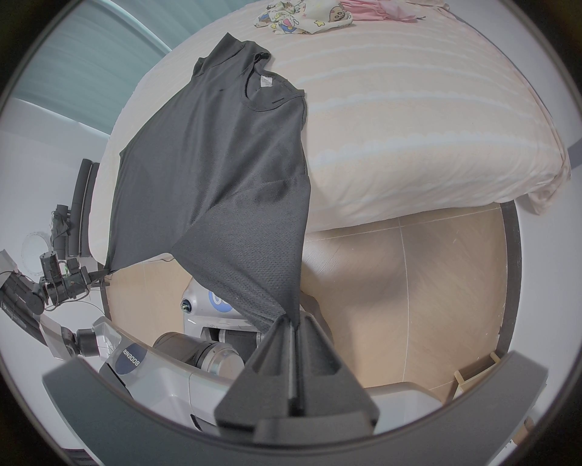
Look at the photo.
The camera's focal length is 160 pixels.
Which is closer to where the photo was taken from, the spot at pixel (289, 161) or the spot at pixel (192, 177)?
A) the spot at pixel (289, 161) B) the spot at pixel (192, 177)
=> A
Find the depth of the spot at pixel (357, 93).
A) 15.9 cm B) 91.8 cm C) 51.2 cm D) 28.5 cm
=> A
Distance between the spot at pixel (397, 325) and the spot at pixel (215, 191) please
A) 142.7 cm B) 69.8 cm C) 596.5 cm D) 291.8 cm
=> B
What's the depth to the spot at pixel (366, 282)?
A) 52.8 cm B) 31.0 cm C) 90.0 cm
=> A
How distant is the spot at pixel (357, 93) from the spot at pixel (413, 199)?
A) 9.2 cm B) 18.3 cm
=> B
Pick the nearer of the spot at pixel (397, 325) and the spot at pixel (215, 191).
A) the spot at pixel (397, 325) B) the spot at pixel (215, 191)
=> B
